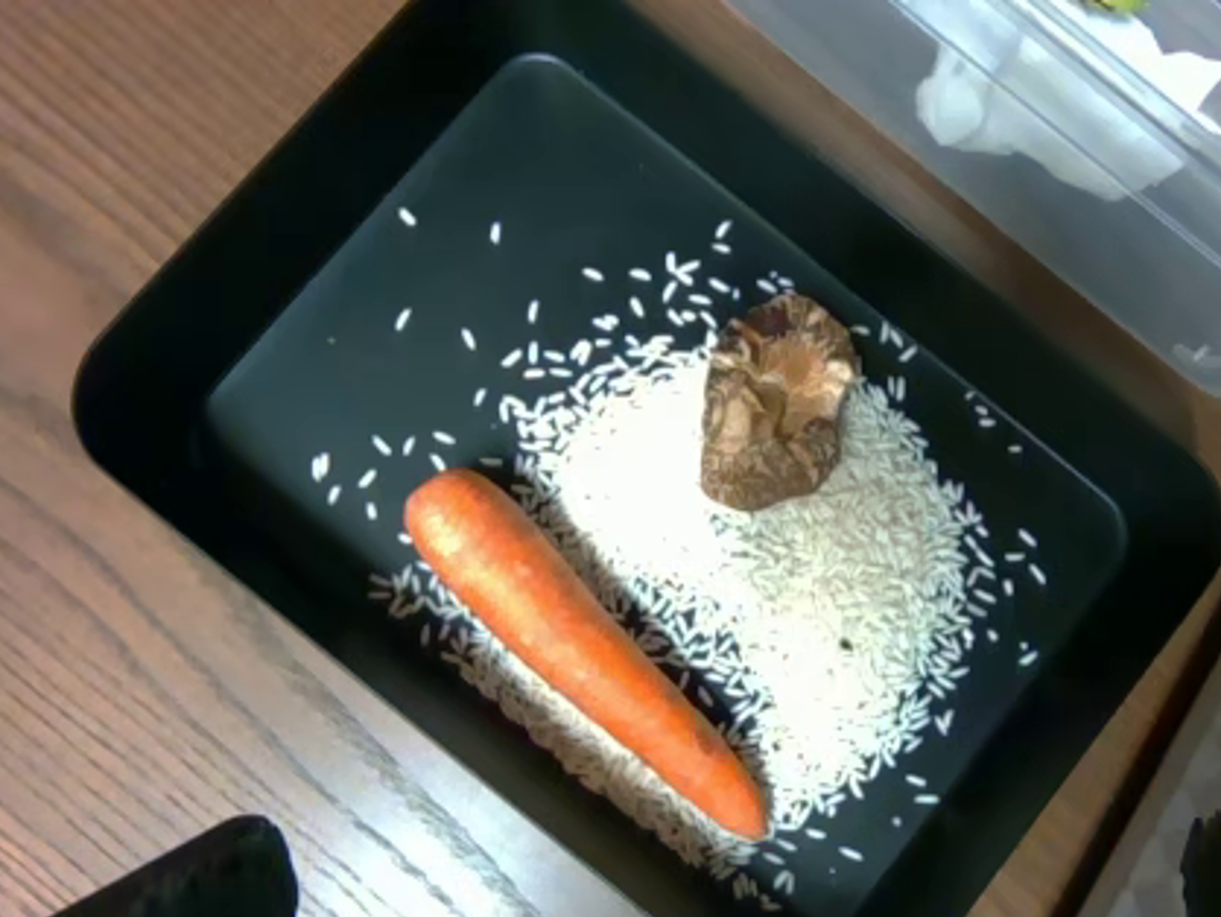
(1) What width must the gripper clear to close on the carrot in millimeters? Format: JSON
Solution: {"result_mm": 24}
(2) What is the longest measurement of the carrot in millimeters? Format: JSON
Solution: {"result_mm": 129}
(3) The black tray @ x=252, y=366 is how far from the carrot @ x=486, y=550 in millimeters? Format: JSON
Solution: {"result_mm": 101}
